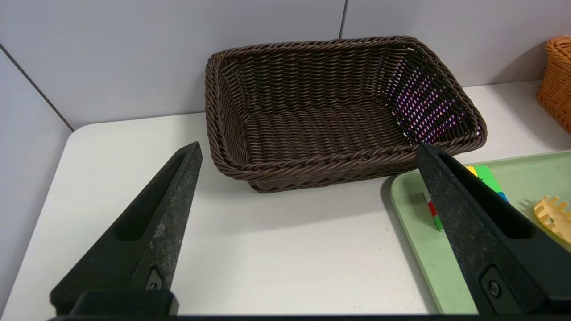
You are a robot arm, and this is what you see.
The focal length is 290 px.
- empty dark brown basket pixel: column 330, row 112
